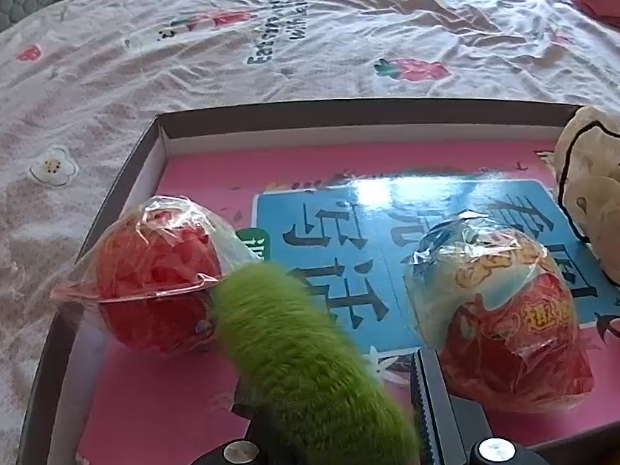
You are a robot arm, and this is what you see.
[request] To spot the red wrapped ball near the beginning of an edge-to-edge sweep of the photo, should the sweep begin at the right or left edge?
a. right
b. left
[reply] b
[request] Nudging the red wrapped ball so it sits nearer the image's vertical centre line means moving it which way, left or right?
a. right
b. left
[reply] a
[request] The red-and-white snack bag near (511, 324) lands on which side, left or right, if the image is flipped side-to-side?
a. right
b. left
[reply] b
